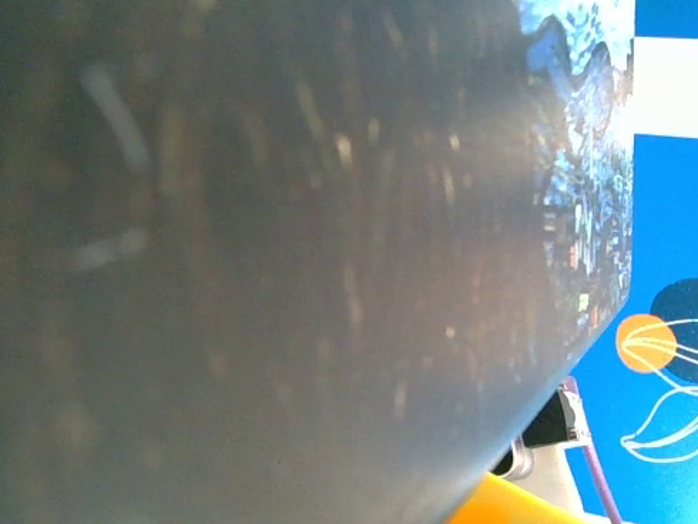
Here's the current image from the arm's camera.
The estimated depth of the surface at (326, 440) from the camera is 4.8 cm.
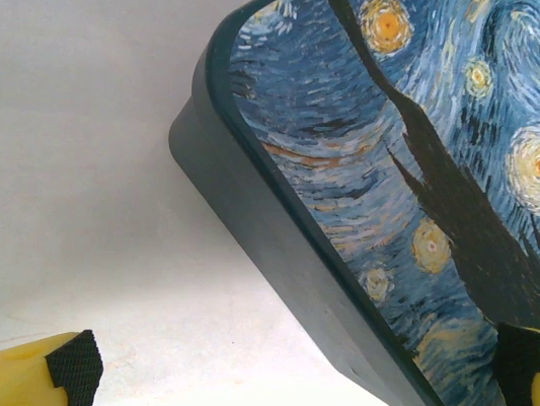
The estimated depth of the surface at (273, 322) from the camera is 14.8 cm.
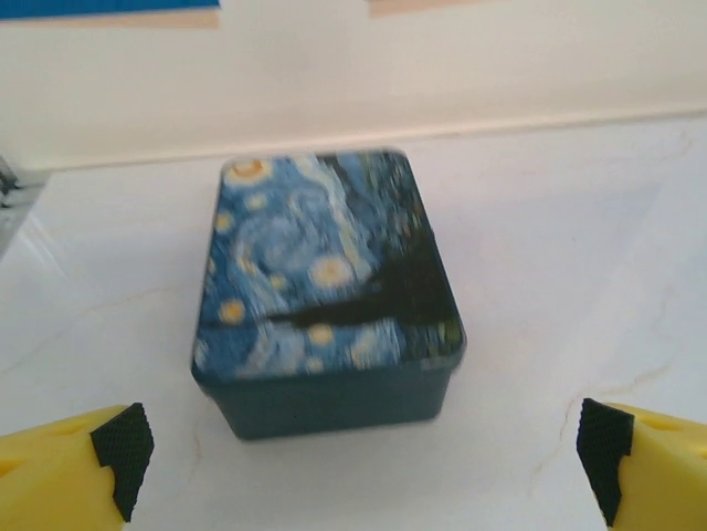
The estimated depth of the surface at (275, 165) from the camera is 29.9 cm.
